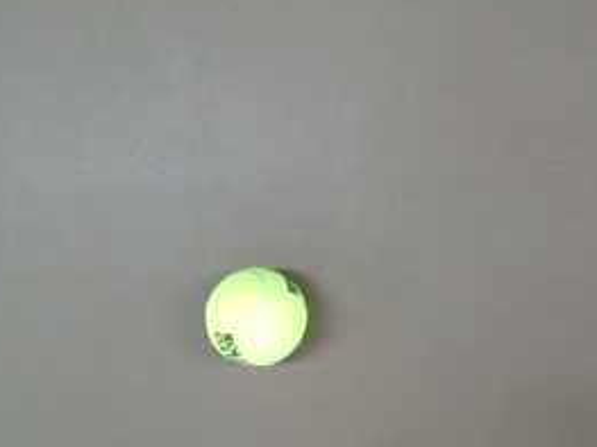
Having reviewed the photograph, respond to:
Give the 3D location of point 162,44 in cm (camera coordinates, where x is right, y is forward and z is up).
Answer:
(-9.3, 65.9, 12.7)

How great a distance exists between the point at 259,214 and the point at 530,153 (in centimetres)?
19.8

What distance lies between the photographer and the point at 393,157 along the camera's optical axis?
630 mm

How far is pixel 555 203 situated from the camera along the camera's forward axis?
61.0cm

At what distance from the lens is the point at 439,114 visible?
62.4 centimetres

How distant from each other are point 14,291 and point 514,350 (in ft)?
1.204

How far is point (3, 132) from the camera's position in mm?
681

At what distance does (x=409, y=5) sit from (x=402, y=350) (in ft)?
0.806

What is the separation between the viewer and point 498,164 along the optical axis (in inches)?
24.28

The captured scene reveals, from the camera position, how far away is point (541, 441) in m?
0.614

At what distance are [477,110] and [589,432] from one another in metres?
0.246

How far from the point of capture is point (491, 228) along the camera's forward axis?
0.618 meters

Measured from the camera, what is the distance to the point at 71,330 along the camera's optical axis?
67.5 cm

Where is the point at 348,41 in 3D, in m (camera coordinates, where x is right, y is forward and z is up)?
(0.037, 0.635, 0.128)

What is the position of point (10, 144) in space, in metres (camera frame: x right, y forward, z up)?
(-0.203, 0.680, 0.056)

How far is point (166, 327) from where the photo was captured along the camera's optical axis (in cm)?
66.2

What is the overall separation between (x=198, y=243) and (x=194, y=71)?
0.123 meters

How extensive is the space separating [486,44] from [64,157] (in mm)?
314
